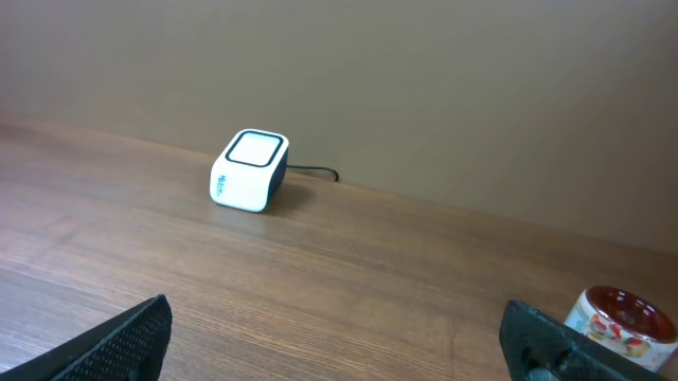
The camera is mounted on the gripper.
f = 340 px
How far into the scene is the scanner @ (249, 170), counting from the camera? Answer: 48.7 centimetres, roughly.
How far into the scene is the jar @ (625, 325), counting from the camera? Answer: 27.2 centimetres, roughly.
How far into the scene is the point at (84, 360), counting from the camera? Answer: 6.4 centimetres, roughly.
